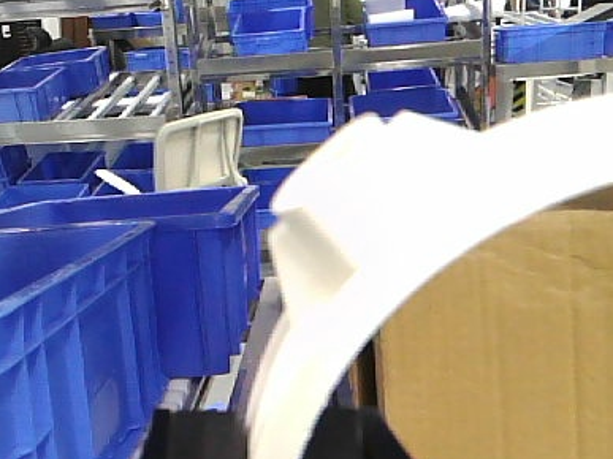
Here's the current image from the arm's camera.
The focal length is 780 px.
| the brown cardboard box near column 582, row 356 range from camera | 0.445 m |
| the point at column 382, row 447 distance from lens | 0.100 m |
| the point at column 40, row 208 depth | 1.004 m |
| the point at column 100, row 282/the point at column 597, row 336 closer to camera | the point at column 597, row 336 |
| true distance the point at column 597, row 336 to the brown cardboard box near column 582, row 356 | 0.014 m |
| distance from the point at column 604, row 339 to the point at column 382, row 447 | 0.375 m |
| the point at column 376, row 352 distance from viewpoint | 0.471 m |
